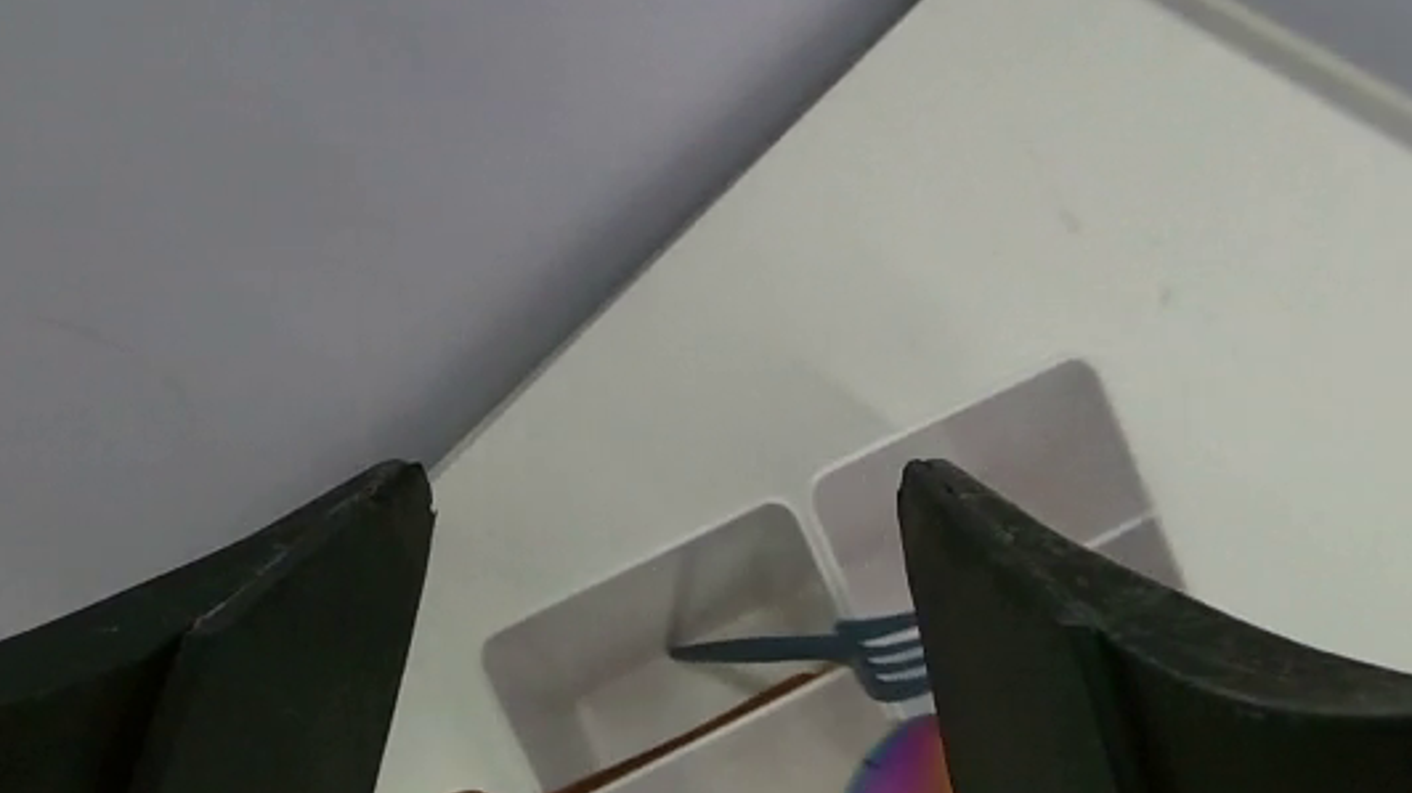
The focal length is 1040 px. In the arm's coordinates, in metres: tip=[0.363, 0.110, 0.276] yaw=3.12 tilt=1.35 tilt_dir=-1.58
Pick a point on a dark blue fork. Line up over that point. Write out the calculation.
Dark blue fork: pixel (882, 648)
Where the gripper would land: (721, 730)
Offset right in the picture ≈ 0.046 m
Offset up in the picture ≈ 0.002 m
Picture right, in the arm's axes = (cos(yaw), sin(yaw)) = (cos(3.12), sin(3.12)) = (-1.000, 0.022)
Picture up, in the arm's axes = (-sin(yaw), cos(yaw)) = (-0.022, -1.000)
Move = offset right × picture right + offset up × picture up = 0.046 × (-1.000, 0.022) + 0.002 × (-0.022, -1.000) = (-0.046, -0.001) m
Target = tip + move = (0.363, 0.110) + (-0.046, -0.001) = (0.317, 0.109) m
Distance to move = √((-0.046)² + (-0.001)²) = 0.046 m
Lined up before the move (within 0.02 m)? 0.046 ≥ 0.02, so no
